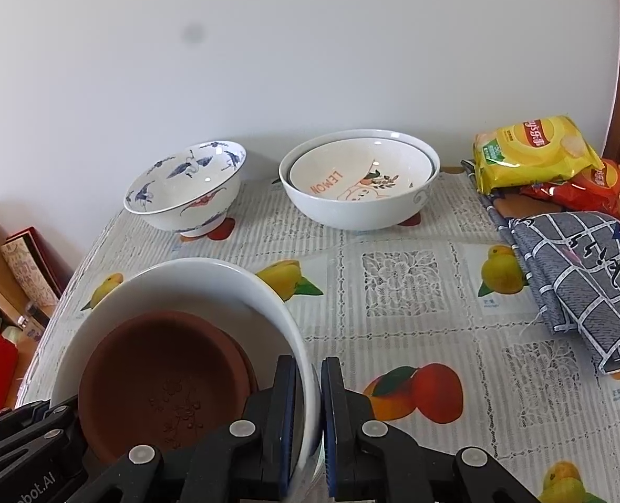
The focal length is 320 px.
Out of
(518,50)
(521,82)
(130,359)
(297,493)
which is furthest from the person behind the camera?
(521,82)

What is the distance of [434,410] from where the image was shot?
0.22 meters

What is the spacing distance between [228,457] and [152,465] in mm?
19

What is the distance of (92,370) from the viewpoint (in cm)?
10.2

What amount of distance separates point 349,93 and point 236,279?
40.4 cm

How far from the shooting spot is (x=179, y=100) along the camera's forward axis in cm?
43.6

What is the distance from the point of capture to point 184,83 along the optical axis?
1.371ft

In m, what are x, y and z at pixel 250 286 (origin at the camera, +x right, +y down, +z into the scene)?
(-0.022, 0.013, 0.116)

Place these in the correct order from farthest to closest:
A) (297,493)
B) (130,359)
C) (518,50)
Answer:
(518,50)
(130,359)
(297,493)

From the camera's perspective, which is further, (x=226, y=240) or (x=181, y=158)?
(x=181, y=158)

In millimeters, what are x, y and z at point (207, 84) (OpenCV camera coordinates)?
(-151, -254, 423)

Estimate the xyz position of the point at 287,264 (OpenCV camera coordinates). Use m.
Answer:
(-0.024, 0.014, 0.350)

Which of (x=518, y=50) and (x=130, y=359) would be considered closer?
(x=130, y=359)

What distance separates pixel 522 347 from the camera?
0.24 meters

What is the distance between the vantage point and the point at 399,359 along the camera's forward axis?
0.26 meters

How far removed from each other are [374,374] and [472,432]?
0.10 metres

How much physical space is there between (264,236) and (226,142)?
0.17 metres

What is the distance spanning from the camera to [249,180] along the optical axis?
20.56 inches

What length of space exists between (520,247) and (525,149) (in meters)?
0.15

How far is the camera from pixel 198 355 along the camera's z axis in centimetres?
11.8

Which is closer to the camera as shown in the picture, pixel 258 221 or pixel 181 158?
pixel 258 221

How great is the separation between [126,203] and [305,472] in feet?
1.34

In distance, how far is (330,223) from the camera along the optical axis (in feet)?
1.19
